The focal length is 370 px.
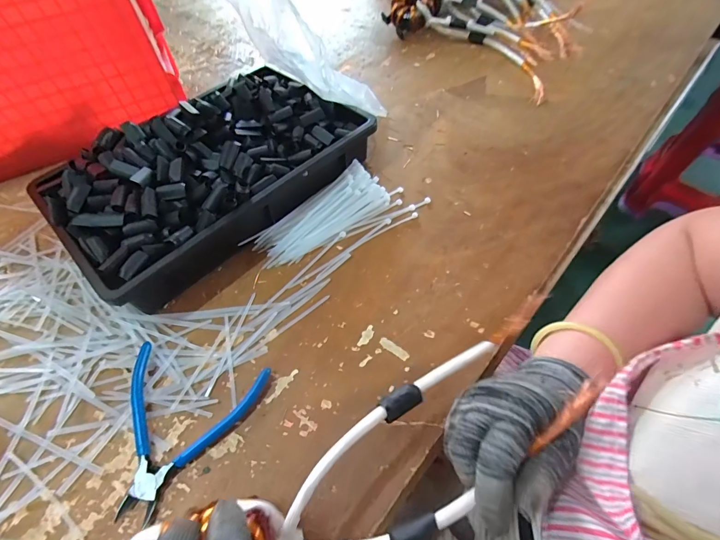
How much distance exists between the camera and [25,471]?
0.316 m

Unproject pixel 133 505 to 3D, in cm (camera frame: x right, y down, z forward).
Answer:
(-18.5, 19.3, 30.1)

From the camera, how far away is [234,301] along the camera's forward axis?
0.408m

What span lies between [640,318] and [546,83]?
17.59 inches

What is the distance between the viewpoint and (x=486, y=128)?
550mm

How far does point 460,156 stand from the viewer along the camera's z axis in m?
0.513

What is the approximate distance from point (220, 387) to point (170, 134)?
291 mm

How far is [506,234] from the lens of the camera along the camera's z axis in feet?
1.417

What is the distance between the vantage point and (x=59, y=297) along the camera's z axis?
1.361 ft

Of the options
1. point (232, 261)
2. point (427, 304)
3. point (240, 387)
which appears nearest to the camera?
point (240, 387)

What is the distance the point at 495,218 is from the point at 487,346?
0.193m

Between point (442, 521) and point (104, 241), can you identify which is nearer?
point (442, 521)

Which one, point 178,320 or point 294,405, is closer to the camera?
point 294,405

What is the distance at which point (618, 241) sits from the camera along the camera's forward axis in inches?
52.42

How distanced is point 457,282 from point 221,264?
26.9cm

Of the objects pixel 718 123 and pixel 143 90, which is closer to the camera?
pixel 143 90

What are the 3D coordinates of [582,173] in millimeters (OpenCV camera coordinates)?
(292, -126, 482)

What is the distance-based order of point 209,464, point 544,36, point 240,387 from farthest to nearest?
point 544,36 > point 240,387 > point 209,464

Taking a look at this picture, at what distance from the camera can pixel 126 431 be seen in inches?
13.11

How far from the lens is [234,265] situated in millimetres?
429

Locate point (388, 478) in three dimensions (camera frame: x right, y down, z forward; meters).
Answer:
(0.024, 0.170, 0.301)

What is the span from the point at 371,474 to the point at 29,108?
0.630 meters

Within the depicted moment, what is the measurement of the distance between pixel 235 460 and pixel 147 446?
0.081 m
